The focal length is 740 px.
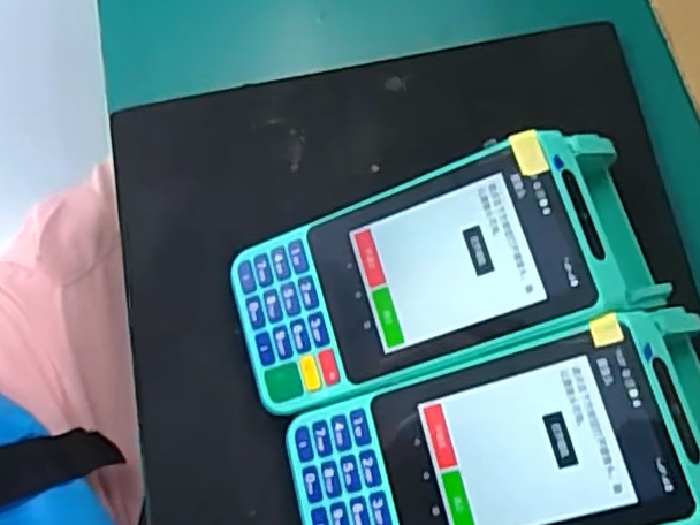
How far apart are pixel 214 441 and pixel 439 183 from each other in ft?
0.481

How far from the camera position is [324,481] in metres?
0.291

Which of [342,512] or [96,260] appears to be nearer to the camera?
[342,512]

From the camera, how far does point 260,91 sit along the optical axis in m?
0.363

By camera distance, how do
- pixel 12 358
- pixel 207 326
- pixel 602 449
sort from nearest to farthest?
pixel 602 449, pixel 207 326, pixel 12 358

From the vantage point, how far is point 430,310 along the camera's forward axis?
0.289 metres

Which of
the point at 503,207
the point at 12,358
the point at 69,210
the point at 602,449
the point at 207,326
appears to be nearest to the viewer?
the point at 602,449

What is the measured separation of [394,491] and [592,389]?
0.083 m

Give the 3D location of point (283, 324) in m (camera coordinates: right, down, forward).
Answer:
(-0.028, 0.026, 0.308)

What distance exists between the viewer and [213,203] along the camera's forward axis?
347mm

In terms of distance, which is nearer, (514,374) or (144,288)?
(514,374)

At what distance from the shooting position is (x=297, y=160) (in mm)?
352

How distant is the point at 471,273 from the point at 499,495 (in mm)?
83

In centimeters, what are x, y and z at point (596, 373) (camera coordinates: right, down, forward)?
(8.9, 4.0, 26.5)

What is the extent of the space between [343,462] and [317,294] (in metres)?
0.068

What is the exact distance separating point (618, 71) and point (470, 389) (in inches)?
7.00

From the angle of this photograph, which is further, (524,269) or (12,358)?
(12,358)

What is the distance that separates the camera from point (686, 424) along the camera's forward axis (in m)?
0.254

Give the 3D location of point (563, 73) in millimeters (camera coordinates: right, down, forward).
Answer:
(103, -91, 354)

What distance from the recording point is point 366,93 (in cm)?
36.1

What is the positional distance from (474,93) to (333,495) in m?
0.199

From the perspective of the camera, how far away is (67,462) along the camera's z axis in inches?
17.72

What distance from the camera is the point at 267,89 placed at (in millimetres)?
363
